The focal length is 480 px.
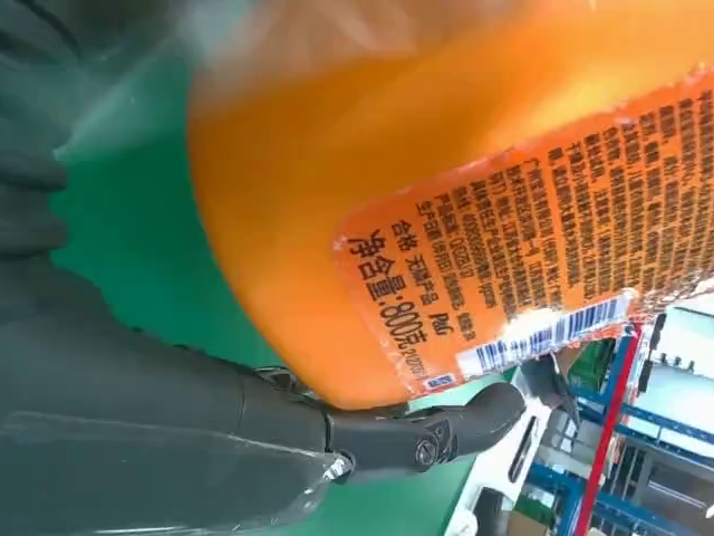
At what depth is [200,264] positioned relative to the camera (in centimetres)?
28.9

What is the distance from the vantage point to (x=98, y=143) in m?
0.228

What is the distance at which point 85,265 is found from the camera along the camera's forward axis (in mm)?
238

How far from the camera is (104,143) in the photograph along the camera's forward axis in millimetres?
230
